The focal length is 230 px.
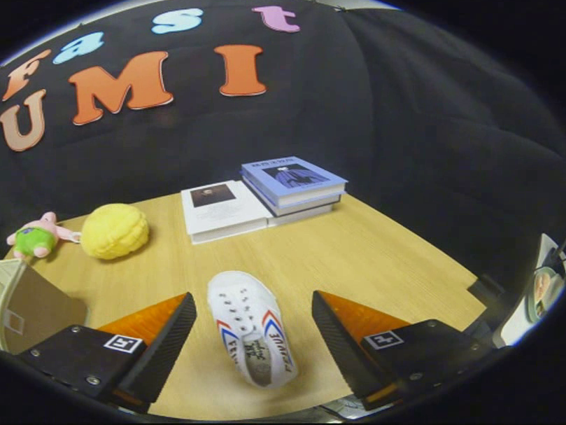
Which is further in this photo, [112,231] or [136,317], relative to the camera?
[112,231]

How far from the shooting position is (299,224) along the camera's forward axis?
49.6 centimetres

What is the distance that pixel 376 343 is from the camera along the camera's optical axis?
0.074 meters

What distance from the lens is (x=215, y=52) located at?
601 mm

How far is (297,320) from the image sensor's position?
269mm

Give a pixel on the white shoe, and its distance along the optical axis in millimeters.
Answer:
[252,325], 232 millimeters

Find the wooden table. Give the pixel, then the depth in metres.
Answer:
[358, 251], 0.400 metres

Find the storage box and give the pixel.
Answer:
(8, 304)

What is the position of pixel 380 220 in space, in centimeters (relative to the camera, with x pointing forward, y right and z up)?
(50.4, 23.0, -1.9)

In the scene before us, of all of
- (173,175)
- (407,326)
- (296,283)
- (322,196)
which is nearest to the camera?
(407,326)

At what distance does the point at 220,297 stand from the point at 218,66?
824mm

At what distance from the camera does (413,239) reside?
425 mm

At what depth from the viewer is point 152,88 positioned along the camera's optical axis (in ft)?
1.890

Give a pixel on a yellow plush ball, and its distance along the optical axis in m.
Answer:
[115, 231], 0.346 m

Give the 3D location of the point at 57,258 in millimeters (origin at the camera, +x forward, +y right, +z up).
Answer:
(366, -578, -134)

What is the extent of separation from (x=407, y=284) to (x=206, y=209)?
456 millimetres

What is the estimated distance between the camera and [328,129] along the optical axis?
3.070 ft

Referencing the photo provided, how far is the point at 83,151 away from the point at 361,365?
36.44 inches

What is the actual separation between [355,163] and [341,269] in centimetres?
82.9

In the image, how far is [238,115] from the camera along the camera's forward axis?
0.759m

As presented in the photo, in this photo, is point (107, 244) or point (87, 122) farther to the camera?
point (87, 122)
